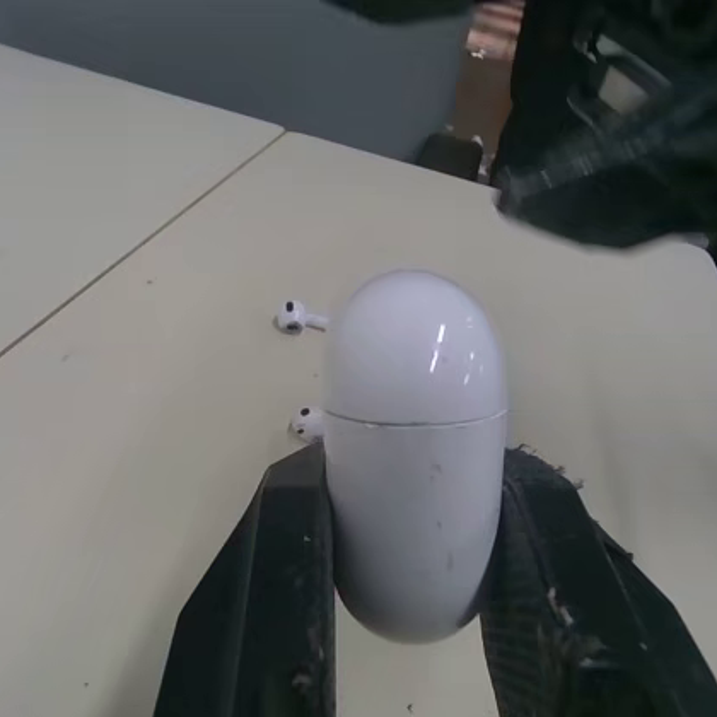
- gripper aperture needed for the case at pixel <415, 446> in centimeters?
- 2.0 centimeters
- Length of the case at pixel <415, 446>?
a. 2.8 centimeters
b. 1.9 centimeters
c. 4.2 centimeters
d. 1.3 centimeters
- c. 4.2 centimeters
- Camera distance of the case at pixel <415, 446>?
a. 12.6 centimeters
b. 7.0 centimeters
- b. 7.0 centimeters
